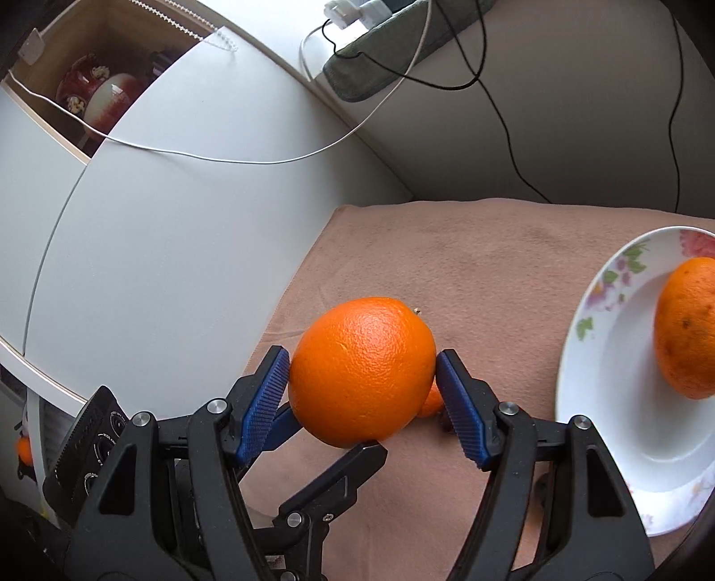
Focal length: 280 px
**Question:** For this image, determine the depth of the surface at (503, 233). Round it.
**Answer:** Approx. 22 centimeters

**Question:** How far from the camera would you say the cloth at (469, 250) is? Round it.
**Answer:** Approx. 23 centimeters

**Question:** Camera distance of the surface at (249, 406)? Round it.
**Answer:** Approx. 8 centimeters

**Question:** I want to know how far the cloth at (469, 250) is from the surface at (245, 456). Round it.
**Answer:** Approx. 23 centimeters

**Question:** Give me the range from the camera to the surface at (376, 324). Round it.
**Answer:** Approx. 11 centimeters

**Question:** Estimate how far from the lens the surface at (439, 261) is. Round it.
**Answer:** Approx. 25 centimeters

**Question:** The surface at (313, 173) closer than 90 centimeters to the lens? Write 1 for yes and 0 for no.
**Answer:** 1

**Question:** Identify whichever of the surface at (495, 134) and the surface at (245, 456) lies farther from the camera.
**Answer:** The surface at (495, 134)

